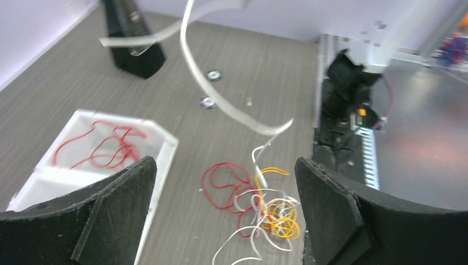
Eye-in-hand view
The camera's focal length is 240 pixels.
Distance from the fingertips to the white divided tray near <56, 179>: 32.9 cm.
